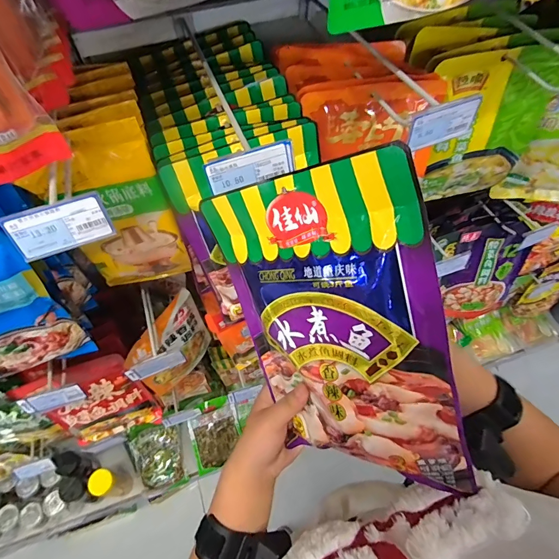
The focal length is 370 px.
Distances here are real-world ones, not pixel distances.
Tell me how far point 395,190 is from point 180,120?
338mm

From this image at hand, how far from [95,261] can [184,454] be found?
2.915 ft

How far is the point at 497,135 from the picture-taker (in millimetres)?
617

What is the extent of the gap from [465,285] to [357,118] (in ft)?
1.955

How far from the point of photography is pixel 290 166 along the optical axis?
355 mm

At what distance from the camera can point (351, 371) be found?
28.4cm

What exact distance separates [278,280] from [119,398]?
1.982ft

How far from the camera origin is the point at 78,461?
108.8 cm

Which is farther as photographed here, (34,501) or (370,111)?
(34,501)

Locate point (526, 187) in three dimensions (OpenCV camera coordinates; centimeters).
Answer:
(49.1, -18.4, 73.6)

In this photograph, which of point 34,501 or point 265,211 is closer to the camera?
point 265,211

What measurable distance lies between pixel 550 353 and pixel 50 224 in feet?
6.700

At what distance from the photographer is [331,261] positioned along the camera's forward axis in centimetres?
26.1

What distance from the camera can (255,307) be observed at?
1.098 ft

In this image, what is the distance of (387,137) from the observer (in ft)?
1.681

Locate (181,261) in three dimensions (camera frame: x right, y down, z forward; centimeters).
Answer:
(-15.0, -2.7, 56.8)

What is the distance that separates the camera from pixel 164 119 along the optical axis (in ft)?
1.494

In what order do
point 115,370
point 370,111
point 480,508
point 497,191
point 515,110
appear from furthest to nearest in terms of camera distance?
point 497,191 → point 115,370 → point 515,110 → point 370,111 → point 480,508

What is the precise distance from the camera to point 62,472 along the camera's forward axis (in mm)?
1050

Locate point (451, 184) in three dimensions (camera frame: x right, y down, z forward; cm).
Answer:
(33.2, -18.3, 71.3)

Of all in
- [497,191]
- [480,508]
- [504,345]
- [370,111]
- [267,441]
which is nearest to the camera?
[480,508]

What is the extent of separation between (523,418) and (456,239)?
0.494m

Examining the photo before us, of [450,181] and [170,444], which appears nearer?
[450,181]
